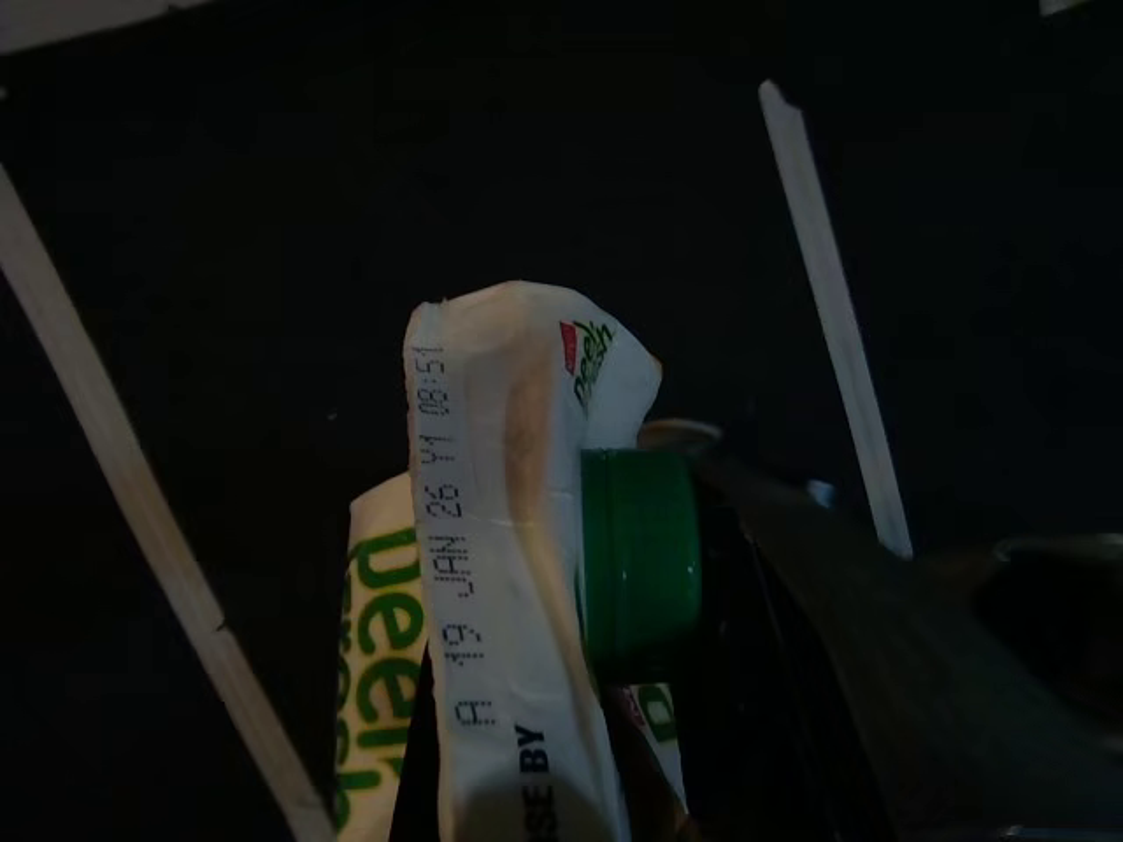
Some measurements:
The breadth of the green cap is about 0.013 meters.
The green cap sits 0.082 meters from the camera.
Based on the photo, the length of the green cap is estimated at 0.026 meters.
